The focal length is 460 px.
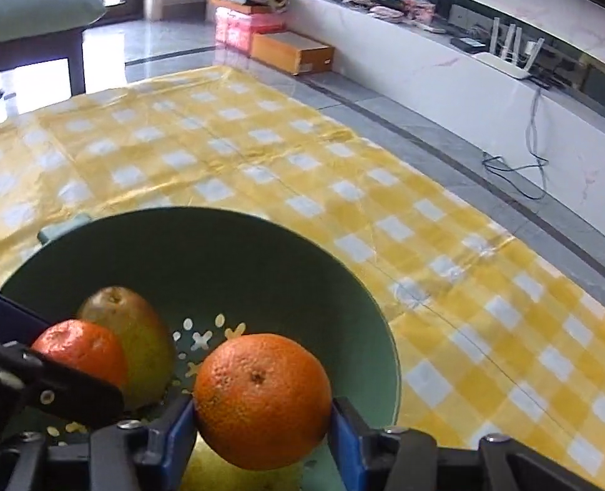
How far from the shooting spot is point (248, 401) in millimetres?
124

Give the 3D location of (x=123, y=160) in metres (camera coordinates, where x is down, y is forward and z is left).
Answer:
(-0.087, 0.438, 0.175)

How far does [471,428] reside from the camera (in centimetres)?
27.2

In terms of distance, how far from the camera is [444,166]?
4.744ft

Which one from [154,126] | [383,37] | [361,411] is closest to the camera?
[361,411]

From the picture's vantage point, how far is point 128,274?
0.852ft

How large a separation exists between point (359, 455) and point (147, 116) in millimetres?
502

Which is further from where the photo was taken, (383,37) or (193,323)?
(383,37)

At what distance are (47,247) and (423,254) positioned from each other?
0.980 feet

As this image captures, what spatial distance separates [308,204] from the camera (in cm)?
42.3

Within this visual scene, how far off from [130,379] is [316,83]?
1748 mm

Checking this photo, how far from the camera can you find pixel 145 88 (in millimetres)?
584

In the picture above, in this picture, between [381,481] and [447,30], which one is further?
[447,30]

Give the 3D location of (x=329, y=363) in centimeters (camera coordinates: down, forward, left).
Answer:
(6.5, 25.5, -1.6)

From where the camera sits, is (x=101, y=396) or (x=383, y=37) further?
(x=383, y=37)

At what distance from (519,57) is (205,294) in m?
1.679

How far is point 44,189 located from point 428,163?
1.251 m

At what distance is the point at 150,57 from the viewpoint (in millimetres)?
1872

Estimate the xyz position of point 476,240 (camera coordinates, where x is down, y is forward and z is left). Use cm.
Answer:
(-0.8, 43.0, -16.7)

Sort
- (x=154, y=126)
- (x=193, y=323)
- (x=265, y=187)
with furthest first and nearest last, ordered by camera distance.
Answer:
(x=154, y=126), (x=265, y=187), (x=193, y=323)

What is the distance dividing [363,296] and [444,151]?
1.413m

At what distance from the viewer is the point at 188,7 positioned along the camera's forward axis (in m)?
2.450

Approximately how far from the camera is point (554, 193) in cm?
143.6
